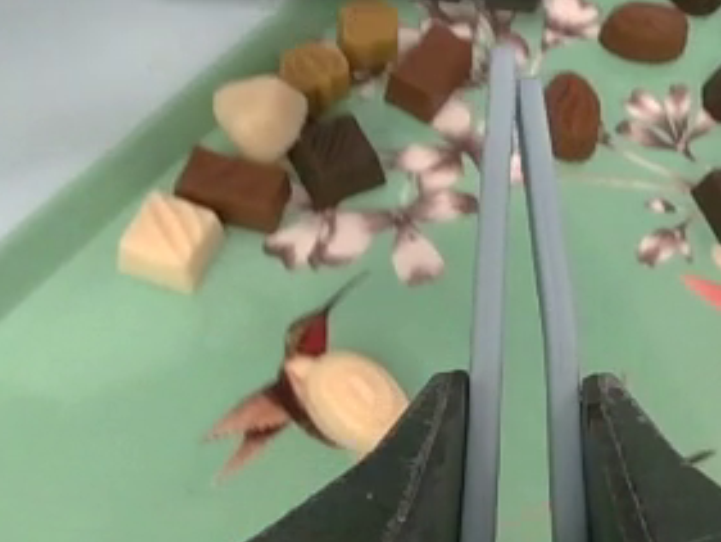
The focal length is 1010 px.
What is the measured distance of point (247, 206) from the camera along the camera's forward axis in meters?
0.346

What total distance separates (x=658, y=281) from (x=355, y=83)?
136 millimetres

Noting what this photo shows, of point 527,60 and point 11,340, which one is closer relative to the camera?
point 11,340

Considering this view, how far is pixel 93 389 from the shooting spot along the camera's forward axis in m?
0.324

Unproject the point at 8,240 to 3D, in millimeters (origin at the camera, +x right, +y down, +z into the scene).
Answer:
(-107, -9, 333)

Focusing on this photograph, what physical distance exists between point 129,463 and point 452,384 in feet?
0.648

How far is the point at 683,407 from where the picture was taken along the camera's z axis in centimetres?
32.6

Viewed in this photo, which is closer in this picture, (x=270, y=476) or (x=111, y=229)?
(x=270, y=476)

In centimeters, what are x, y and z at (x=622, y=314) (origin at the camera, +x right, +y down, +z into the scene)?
(9.1, 1.5, 34.1)

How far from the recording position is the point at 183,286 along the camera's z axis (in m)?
0.337

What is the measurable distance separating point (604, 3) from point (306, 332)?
194mm

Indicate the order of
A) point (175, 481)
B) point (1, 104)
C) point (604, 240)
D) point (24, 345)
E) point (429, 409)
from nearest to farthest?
point (429, 409) → point (175, 481) → point (24, 345) → point (604, 240) → point (1, 104)

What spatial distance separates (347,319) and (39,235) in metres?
0.100

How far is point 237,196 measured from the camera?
1.135 ft

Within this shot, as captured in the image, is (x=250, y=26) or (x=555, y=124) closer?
(x=555, y=124)

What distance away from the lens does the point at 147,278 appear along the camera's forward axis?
341 millimetres

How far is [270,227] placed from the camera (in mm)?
350

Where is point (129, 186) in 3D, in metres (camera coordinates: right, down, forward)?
(-0.076, -0.028, 0.355)

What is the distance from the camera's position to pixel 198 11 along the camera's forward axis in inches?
15.92

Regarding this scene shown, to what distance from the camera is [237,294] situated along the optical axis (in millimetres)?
341

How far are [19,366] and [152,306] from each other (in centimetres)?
4.3

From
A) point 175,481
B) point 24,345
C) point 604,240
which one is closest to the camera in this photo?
point 175,481

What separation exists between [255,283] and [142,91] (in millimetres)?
92
